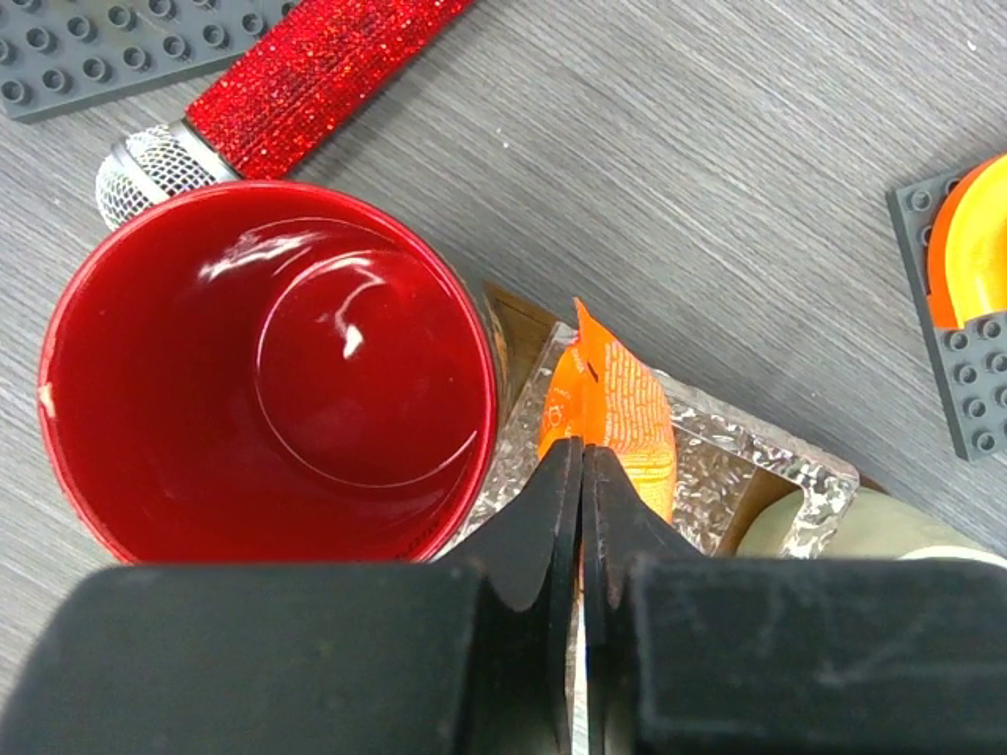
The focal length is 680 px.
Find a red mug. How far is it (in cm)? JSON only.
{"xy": [268, 365], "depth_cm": 25.3}
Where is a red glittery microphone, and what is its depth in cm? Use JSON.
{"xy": [342, 43], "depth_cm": 24.8}
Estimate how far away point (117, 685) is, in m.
0.031
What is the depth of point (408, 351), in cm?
26.1
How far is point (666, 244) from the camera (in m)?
0.297
